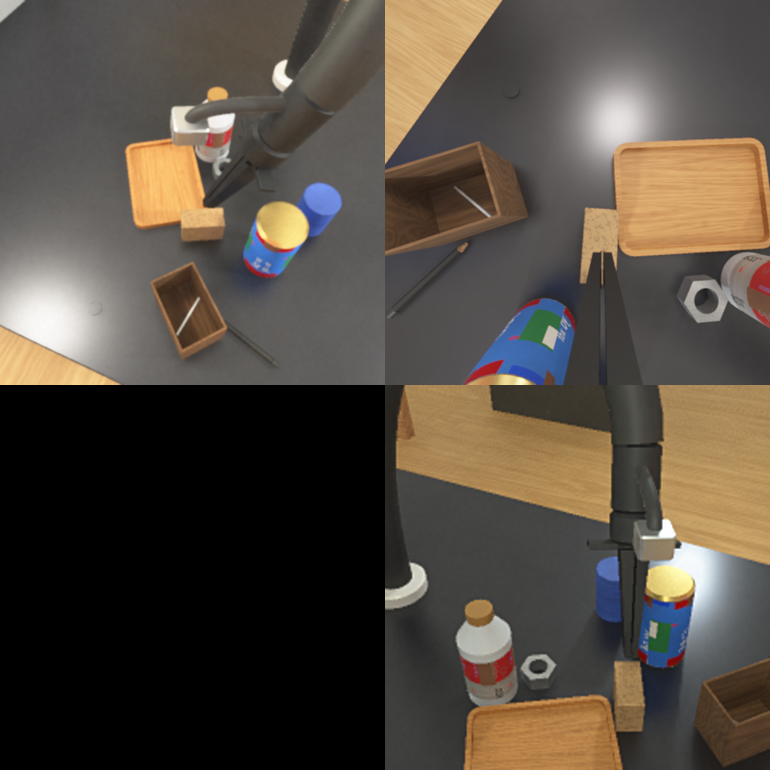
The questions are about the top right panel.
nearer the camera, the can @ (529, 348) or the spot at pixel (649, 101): The can @ (529, 348)
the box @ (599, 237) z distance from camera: 196 mm
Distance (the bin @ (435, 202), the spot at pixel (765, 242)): 349 mm
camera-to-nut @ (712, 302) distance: 221 mm
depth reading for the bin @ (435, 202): 257 mm
